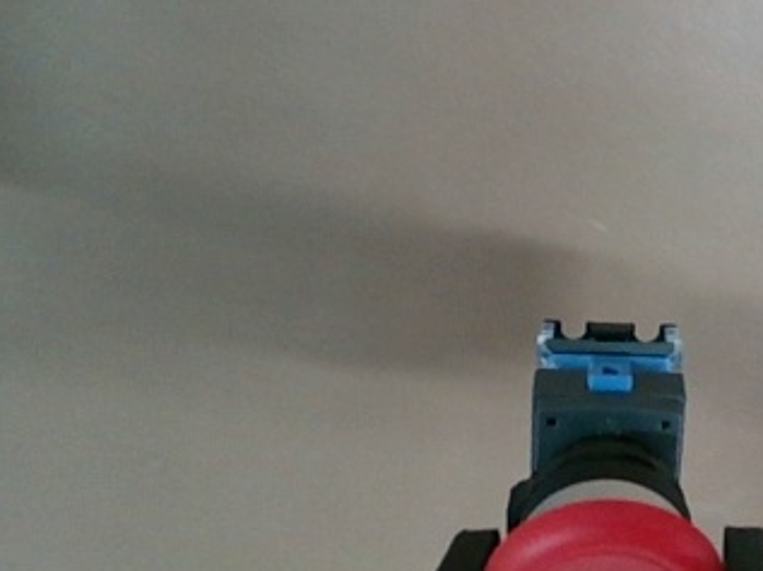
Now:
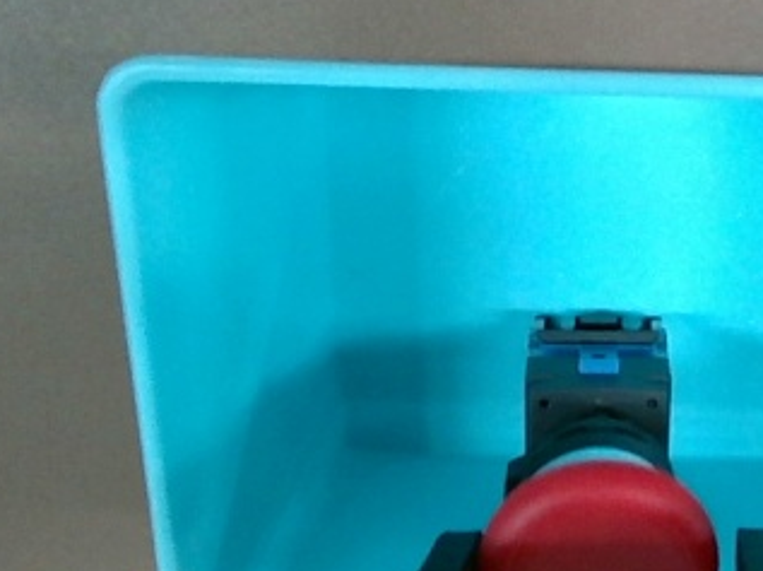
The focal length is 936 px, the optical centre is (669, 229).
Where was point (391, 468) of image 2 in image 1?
out of view
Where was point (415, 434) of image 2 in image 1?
out of view
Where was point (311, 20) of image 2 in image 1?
out of view
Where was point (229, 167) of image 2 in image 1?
out of view
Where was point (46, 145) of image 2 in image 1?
out of view
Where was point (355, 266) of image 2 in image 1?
out of view
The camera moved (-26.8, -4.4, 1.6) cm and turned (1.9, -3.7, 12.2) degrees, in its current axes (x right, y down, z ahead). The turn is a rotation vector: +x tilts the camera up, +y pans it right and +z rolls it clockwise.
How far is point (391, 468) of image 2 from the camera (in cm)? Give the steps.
Same point in image 1: out of view, so can't triangulate
Depth ≈ 22.1 cm
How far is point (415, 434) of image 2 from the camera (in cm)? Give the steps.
Same point in image 1: out of view, so can't triangulate
Depth ≈ 22.5 cm
